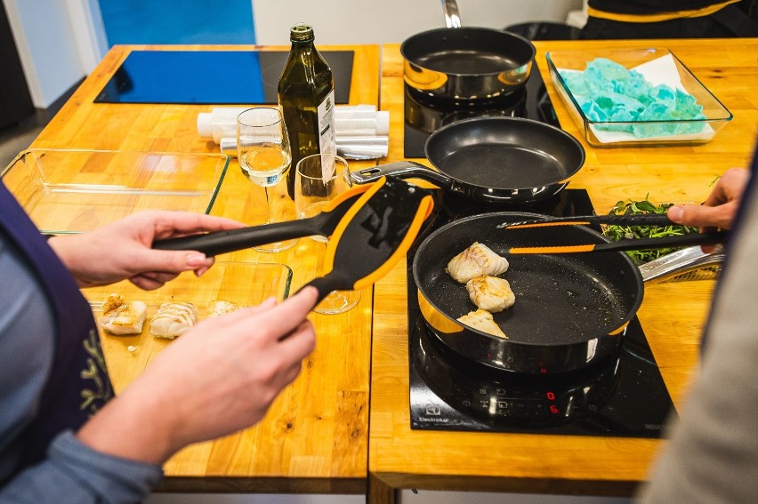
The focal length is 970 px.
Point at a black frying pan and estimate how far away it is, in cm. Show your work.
Position in the image: (494, 160)
Edge pixels: (351, 174), (583, 156)
Apparent size = sqrt((583 - 351)^2 + (174 - 156)^2) = 233 px
Actual size: about 36.6 cm
Depth = focal length * actual size / apparent size = 970 * 36.6 / 233 = 152.4 cm
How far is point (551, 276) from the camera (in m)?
1.300
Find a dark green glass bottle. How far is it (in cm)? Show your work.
Position in the image: (306, 100)
Edge pixels: (294, 196), (304, 25)
Apparent size = sqrt((304 - 294)^2 + (196 - 25)^2) = 171 px
Actual size: about 24.2 cm
Depth = focal length * actual size / apparent size = 970 * 24.2 / 171 = 137.3 cm
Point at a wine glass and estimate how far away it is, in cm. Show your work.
Position in the image: (312, 202)
Edge pixels: (316, 154), (337, 312)
Apparent size = sqrt((337 - 316)^2 + (312 - 154)^2) = 159 px
Actual size: about 22.3 cm
Depth = focal length * actual size / apparent size = 970 * 22.3 / 159 = 136.0 cm
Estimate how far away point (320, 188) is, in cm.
134.9
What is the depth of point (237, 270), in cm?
126.3
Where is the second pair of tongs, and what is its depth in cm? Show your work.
Position in the image: (618, 244)
Edge pixels: (499, 228), (727, 235)
Apparent size = sqrt((727 - 499)^2 + (235 - 228)^2) = 228 px
Actual size: about 28.0 cm
Depth = focal length * actual size / apparent size = 970 * 28.0 / 228 = 119.1 cm
